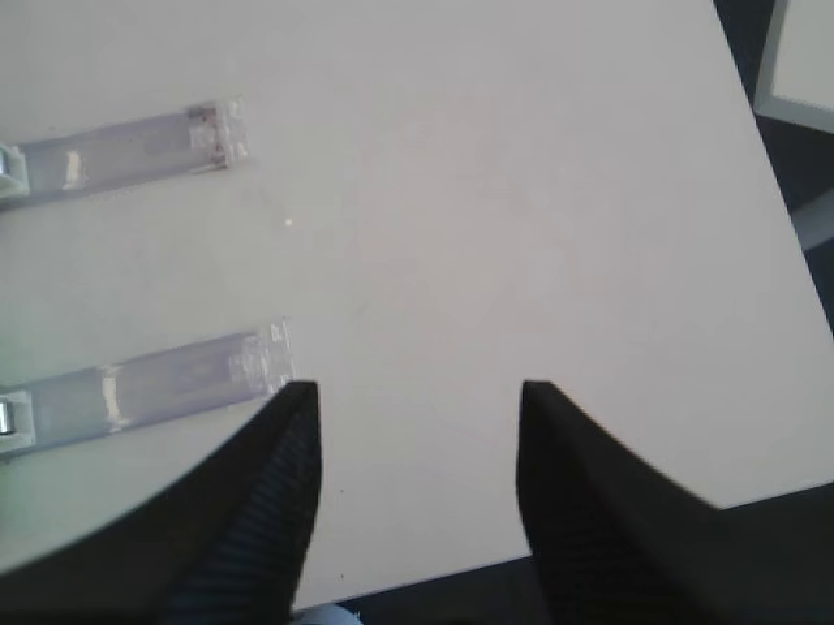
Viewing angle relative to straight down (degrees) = 11
